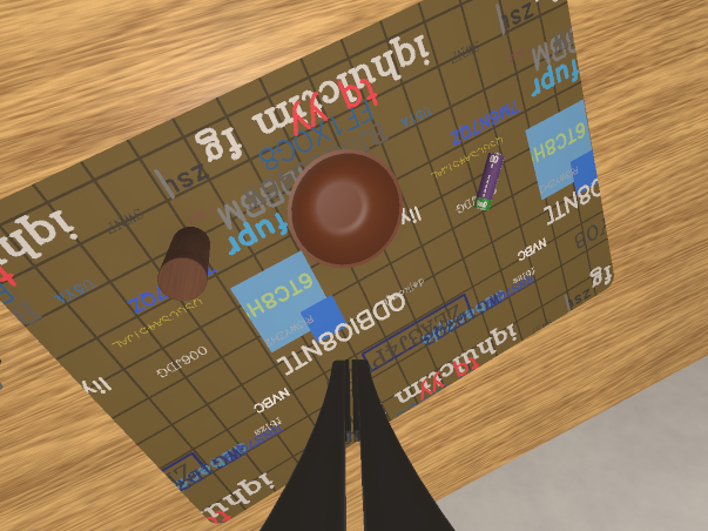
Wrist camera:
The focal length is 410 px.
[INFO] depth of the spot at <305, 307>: 365 mm
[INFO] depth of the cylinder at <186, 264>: 244 mm
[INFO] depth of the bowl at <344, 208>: 343 mm
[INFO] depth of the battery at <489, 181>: 365 mm
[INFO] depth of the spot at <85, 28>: 258 mm
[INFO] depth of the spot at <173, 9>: 268 mm
